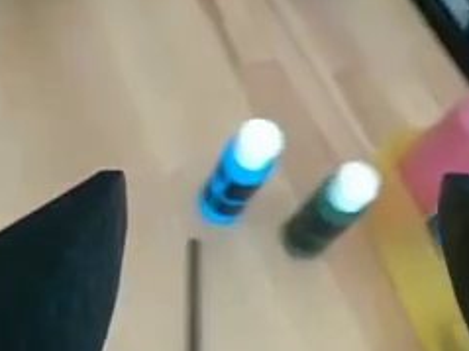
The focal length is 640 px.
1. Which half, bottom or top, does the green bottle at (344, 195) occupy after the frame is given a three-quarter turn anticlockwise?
bottom
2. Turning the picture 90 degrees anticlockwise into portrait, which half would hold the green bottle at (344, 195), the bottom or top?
top
